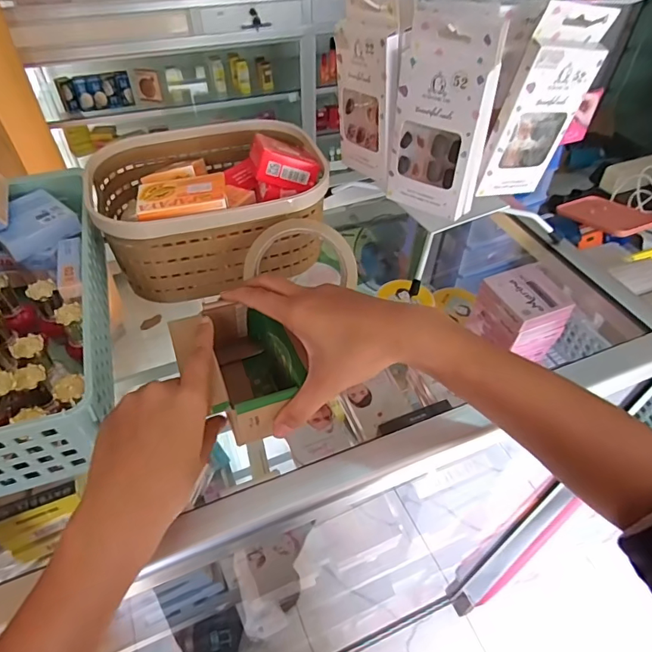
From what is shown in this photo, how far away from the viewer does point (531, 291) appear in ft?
1.763

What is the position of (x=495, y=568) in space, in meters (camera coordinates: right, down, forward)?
(0.341, 0.486, 0.933)

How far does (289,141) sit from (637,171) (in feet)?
2.720

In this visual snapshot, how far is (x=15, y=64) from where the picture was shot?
1.179 metres

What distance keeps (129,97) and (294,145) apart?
1.378 metres

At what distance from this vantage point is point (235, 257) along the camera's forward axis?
0.429 m

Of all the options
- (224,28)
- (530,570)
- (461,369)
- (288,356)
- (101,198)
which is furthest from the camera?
(224,28)

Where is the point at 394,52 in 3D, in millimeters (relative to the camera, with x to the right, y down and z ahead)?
(52, -207, 351)

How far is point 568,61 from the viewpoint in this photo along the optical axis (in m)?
0.343

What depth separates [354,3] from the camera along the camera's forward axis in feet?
1.224

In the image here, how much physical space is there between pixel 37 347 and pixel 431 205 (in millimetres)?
335

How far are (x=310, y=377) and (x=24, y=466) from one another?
0.197 metres

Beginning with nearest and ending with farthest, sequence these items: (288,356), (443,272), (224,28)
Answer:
(288,356) < (443,272) < (224,28)

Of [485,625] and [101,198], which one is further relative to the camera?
[485,625]

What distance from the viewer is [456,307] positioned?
681 mm

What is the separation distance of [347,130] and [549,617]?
1.096 metres

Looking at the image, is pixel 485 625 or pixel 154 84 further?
pixel 154 84

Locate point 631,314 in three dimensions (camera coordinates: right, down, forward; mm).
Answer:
(294, -12, 451)

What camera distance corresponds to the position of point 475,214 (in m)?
0.535

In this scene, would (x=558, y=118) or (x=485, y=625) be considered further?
(x=485, y=625)

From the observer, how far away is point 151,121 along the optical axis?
1.655 m

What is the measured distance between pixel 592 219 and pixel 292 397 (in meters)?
0.795

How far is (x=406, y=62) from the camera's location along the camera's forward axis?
0.348 m
